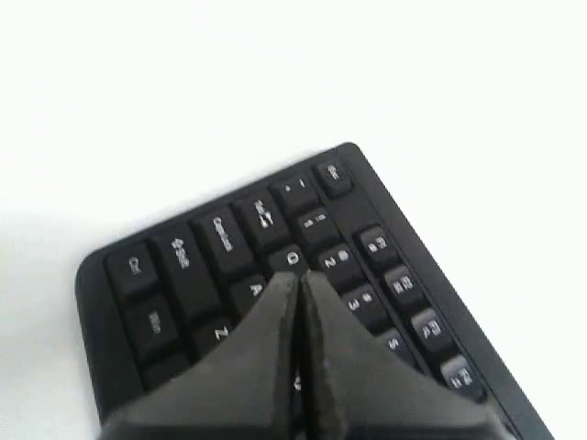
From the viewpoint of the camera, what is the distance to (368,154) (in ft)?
0.76

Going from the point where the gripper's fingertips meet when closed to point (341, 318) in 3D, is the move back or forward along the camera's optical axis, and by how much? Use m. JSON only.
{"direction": "back", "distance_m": 0.031}

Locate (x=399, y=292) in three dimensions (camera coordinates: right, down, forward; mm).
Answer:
(43, 36, 181)

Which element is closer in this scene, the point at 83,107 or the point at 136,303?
the point at 136,303

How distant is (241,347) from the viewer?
0.252 feet

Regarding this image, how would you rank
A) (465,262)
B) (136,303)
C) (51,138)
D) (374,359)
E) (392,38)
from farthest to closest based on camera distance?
(392,38) > (51,138) > (465,262) > (136,303) > (374,359)

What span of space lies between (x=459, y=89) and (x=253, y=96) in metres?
0.11

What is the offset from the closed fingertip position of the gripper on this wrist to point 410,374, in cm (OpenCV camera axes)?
(1.6, -0.8, -5.1)

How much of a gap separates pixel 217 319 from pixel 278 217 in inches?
1.93

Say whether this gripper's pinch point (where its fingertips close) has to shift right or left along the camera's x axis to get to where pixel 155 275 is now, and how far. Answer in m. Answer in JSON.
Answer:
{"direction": "left", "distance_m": 0.057}

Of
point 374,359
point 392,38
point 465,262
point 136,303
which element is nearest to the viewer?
point 374,359

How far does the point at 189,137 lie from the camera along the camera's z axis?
23.2cm

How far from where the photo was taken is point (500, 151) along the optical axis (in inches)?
9.07

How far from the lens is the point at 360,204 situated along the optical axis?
20.1 centimetres

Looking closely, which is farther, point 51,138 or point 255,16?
point 255,16

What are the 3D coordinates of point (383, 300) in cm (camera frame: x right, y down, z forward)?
(3.7, 3.9, 18.2)

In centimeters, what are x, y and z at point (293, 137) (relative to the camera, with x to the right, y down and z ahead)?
(0.0, -3.3, 23.4)

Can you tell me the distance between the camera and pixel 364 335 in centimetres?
8.3

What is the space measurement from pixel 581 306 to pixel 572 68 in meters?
0.13

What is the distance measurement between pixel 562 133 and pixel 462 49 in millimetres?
71

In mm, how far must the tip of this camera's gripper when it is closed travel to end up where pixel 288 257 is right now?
68

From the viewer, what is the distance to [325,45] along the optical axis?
0.851 feet

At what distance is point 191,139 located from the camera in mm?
232

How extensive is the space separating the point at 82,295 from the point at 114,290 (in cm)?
1.4

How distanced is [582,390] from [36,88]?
0.957ft

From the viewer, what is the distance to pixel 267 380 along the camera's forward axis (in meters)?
0.07

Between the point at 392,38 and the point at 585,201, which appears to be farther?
the point at 392,38
